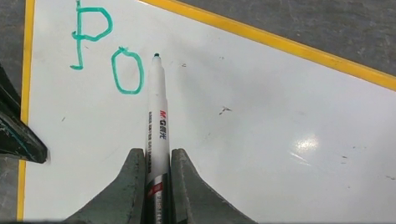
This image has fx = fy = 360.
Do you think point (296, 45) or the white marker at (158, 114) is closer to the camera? the white marker at (158, 114)
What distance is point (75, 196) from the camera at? 27.8 cm
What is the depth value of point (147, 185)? 10.3 cm
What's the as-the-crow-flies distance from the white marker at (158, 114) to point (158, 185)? 5.4 cm
